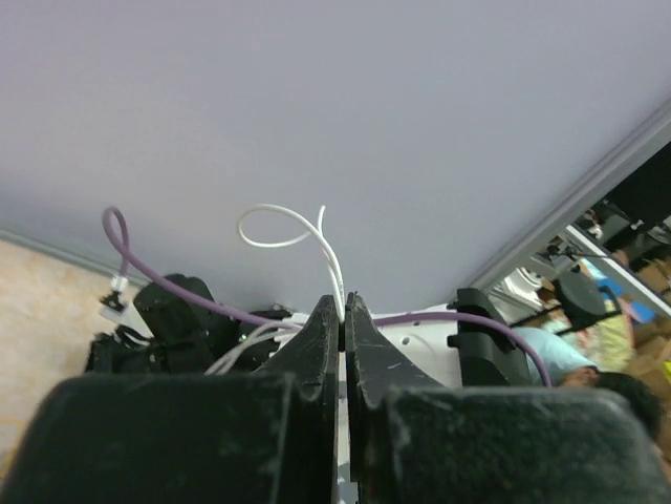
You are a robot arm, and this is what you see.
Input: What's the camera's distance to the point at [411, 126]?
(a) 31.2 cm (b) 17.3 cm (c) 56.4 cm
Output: c
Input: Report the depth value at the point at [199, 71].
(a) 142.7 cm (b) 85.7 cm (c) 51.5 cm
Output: c
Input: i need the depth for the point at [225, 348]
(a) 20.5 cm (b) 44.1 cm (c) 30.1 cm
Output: b
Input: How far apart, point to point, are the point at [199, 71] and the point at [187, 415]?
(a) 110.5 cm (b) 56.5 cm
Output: b
